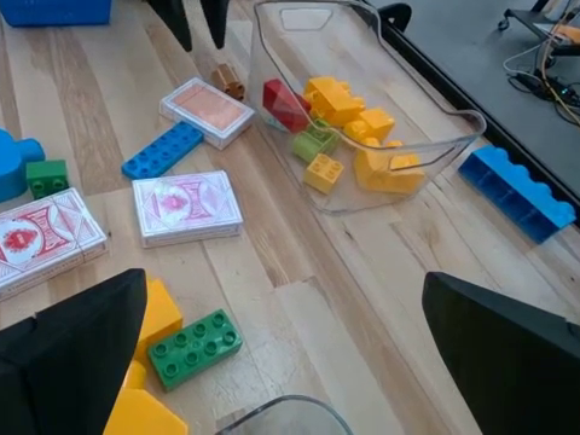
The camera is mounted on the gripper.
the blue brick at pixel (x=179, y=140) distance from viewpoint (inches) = 16.7
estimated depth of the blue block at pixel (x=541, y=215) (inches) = 17.3
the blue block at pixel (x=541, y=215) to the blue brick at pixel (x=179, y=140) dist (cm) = 41.2
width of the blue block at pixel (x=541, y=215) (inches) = 2.0
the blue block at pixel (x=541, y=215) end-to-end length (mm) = 124
